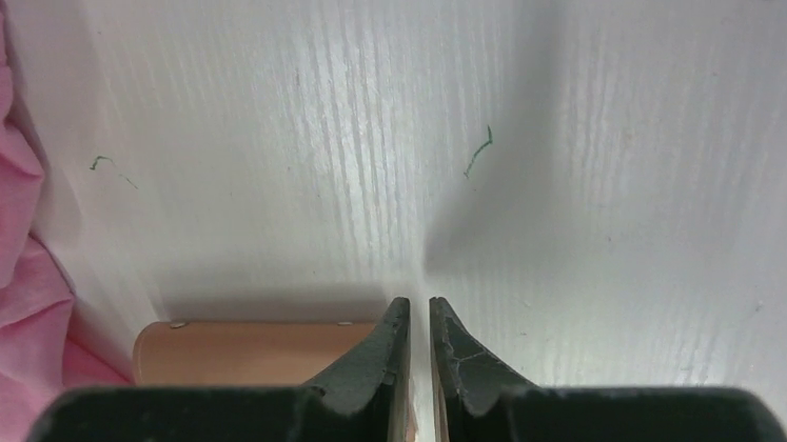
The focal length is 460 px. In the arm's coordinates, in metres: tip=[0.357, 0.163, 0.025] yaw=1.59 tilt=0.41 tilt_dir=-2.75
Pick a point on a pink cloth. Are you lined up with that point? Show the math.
Pink cloth: pixel (36, 363)
Going straight down, the gripper lands at: (426, 278)
Offset right in the picture ~ -0.160 m
Offset up in the picture ~ -0.044 m
Picture right, in the arm's axes = (cos(yaw), sin(yaw)) = (cos(1.59), sin(1.59)) = (-0.019, 1.000)
Picture up, in the arm's axes = (-sin(yaw), cos(yaw)) = (-1.000, -0.019)
Move = offset right * picture right + offset up * picture up = -0.160 * (-0.019, 1.000) + (-0.044) * (-1.000, -0.019) = (0.047, -0.159) m
Target = tip + move = (0.357, 0.163) + (0.047, -0.159) = (0.404, 0.004) m
Distance to move = sqrt(0.047**2 + (-0.159)**2) = 0.166 m
Lined up (within 0.02 m)? 0.166 >= 0.02, so no
